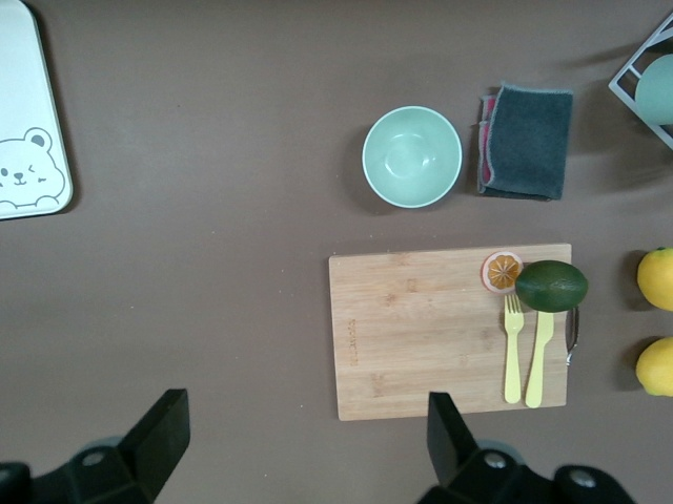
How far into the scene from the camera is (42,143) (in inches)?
20.69

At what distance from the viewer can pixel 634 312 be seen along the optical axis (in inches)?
22.47

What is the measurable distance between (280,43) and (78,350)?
1.653 ft

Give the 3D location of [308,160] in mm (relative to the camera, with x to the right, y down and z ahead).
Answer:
(-40, -123, 536)

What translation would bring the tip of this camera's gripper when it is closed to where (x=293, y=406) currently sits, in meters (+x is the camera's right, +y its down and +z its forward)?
(-0.055, 0.163, 0.424)

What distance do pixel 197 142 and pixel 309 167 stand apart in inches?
5.93

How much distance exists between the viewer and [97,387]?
58.0cm

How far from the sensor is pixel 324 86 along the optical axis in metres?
0.52

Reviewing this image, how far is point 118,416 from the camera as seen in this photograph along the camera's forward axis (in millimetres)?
587

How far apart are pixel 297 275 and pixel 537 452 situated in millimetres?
445

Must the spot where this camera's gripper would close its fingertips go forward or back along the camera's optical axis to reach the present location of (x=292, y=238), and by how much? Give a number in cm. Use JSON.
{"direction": "forward", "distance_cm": 38.8}

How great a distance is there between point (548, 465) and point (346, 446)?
0.30 m

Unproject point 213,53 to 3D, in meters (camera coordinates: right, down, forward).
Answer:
(-0.159, -0.256, 0.515)

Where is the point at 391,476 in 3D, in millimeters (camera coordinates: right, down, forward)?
(79, 334, 606)

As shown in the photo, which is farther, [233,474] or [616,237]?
[233,474]

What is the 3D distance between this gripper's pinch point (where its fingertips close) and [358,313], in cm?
39.3

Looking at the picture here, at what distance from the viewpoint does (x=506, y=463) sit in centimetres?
10.2

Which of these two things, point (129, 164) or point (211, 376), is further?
point (211, 376)

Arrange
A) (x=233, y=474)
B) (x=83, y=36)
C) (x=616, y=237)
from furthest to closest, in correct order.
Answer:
(x=233, y=474)
(x=616, y=237)
(x=83, y=36)

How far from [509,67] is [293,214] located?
339mm

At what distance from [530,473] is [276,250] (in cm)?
47.2

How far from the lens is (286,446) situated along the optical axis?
23.54 inches

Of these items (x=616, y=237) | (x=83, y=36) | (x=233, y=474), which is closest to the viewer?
(x=83, y=36)

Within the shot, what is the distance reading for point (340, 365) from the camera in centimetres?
56.6

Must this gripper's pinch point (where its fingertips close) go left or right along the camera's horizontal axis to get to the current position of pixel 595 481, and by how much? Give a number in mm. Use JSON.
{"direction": "right", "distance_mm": 70}

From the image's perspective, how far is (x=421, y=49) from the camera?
0.52 meters

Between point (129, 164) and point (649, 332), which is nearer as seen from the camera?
point (129, 164)
